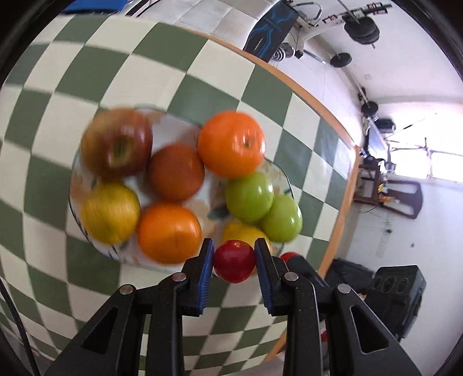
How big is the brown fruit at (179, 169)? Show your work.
Real span ≈ 4.9 cm
Opposite edges: (151, 188), (199, 157)
Apparent span = √((199 - 151)² + (188 - 157)²) = 57 px
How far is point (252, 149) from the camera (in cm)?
14.7
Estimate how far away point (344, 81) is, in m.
1.558
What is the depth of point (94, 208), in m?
0.106
